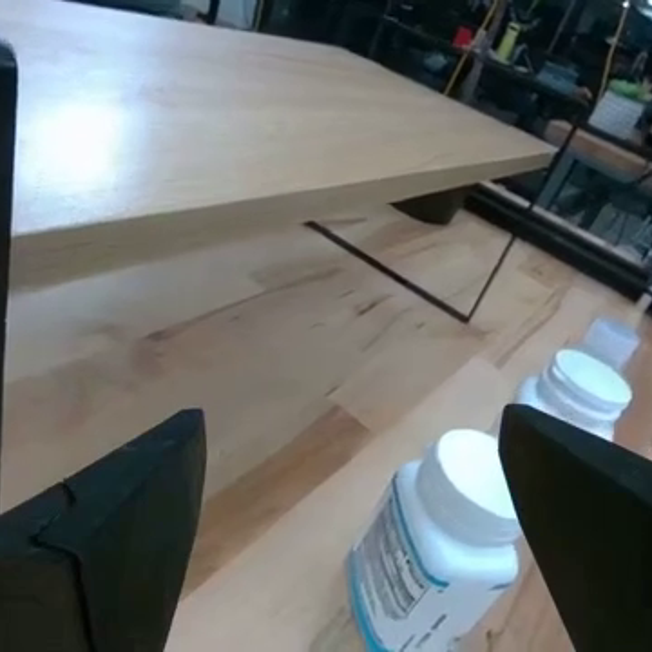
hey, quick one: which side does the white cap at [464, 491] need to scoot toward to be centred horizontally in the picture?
Left

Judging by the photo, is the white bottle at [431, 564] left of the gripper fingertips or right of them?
Right

